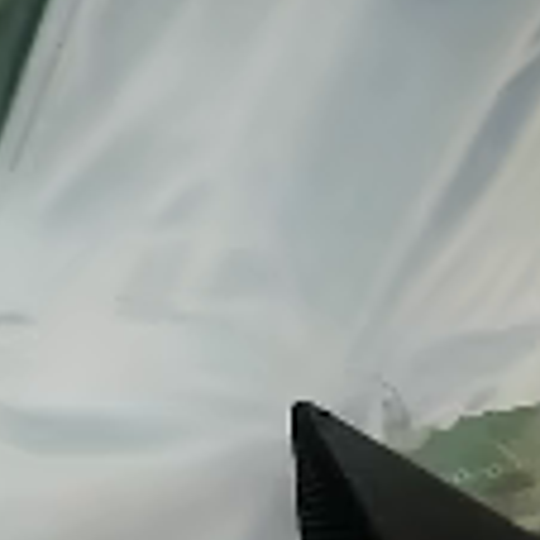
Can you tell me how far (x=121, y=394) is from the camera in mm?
291

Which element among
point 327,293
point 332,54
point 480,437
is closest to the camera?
point 332,54

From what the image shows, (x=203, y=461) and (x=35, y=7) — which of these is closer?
(x=35, y=7)

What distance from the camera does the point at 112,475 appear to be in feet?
1.029

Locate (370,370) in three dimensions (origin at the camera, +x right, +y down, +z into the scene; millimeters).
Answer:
(33, 33, 384)

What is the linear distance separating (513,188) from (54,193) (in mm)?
185

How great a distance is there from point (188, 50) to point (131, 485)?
144 millimetres

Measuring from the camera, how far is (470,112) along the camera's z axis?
321 millimetres

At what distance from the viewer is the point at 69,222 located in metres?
0.236

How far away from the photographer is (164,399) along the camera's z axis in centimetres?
30.6

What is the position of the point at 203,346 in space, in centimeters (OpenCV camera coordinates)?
(-1.8, 2.0, 30.2)

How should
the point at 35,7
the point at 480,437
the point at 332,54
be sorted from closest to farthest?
the point at 35,7
the point at 332,54
the point at 480,437

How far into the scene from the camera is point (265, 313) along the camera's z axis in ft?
1.029

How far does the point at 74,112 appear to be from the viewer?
217 mm

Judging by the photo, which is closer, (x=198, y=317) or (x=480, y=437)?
(x=198, y=317)

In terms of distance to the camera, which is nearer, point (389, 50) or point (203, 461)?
point (389, 50)

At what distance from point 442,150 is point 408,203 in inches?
0.69

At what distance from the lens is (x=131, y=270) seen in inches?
10.26

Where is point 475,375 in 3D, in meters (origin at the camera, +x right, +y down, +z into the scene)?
(0.078, 0.040, 0.451)

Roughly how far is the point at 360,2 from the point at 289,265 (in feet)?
0.256

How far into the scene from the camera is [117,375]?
0.932 ft

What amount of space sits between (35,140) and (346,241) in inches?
4.90
